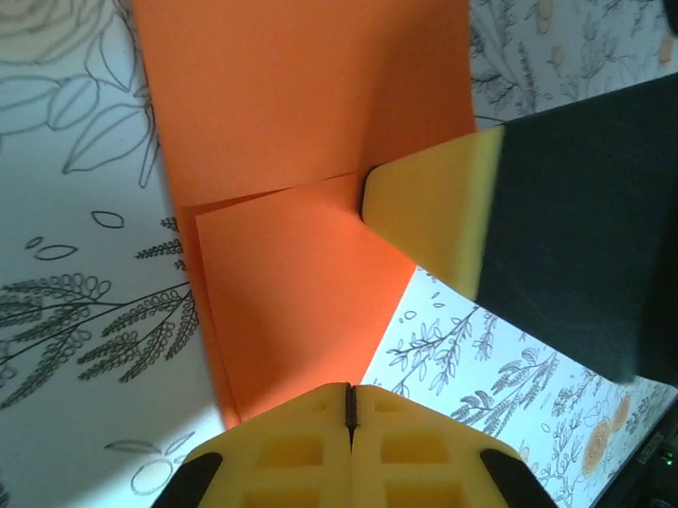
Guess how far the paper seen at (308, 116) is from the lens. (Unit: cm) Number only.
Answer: 9.8
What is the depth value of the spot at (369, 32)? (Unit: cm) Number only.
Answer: 10.4
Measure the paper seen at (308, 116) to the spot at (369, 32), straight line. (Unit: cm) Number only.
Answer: 2.9
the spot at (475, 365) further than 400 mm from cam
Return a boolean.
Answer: False
